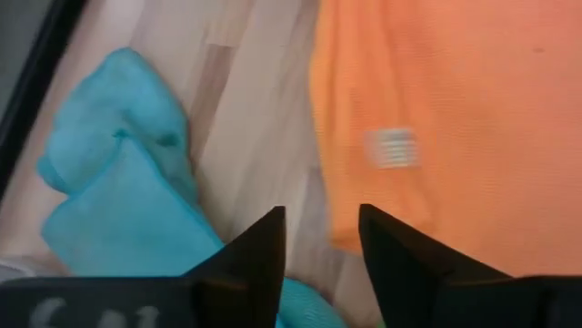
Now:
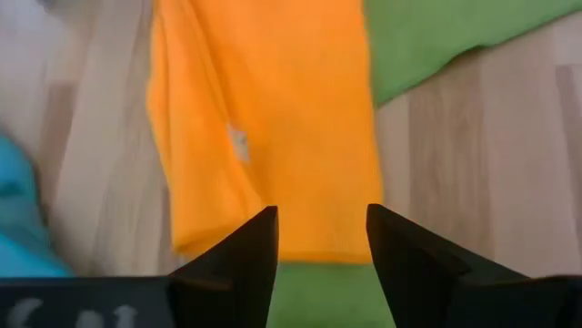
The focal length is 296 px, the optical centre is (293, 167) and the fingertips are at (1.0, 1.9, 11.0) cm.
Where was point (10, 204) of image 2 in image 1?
[170, 154]
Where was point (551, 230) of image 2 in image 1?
out of view
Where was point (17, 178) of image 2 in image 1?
[175, 129]
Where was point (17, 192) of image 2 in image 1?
[174, 143]
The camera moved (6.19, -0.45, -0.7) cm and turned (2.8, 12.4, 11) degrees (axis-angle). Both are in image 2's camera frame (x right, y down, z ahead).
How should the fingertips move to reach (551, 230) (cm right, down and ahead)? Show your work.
In image 1: out of view, so can't triangulate
Estimated depth ≈ 16.7 cm
Right of the camera ≈ 14.8 cm
Down from the camera ≈ 3.6 cm
Offset = (right, down, depth) - fingertips = (14.8, 3.6, 16.7) - (1.0, 1.9, 11.0) = (13.8, 1.7, 5.7) cm
Would the fingertips close on that exact spot? no
